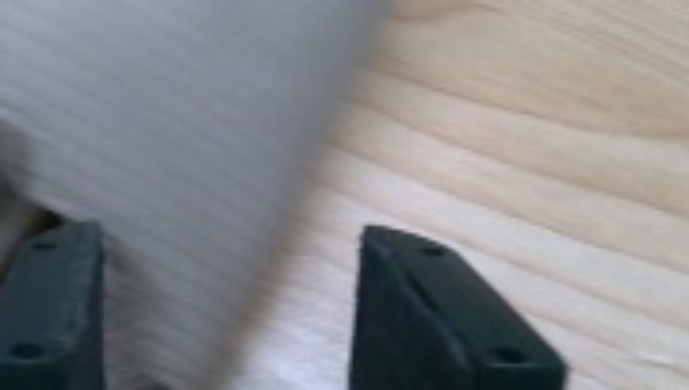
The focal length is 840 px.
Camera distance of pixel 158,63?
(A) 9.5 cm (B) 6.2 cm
(A)
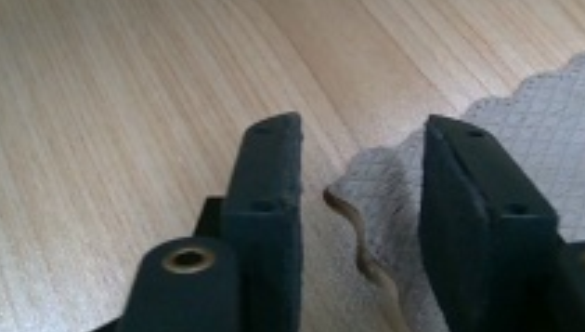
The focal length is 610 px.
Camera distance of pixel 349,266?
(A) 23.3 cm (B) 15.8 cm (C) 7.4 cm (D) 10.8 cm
(D)
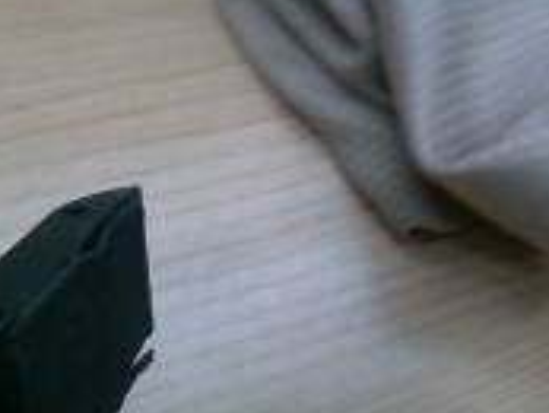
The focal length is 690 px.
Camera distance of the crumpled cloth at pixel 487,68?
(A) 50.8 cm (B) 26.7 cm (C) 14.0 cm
(C)
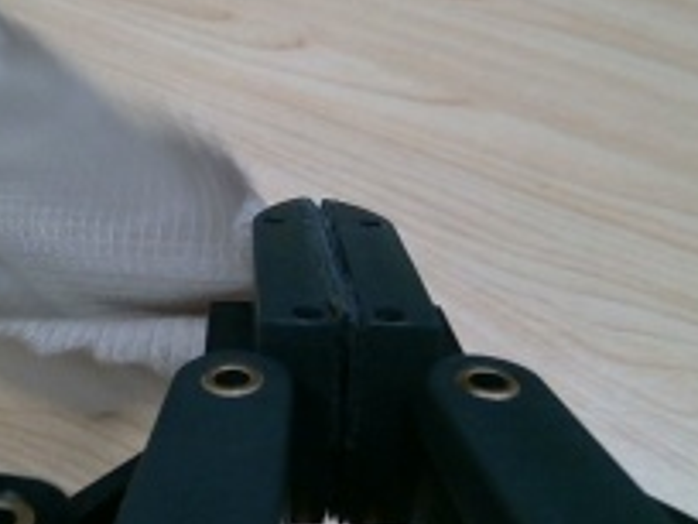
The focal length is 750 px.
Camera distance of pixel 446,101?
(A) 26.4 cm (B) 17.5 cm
(A)
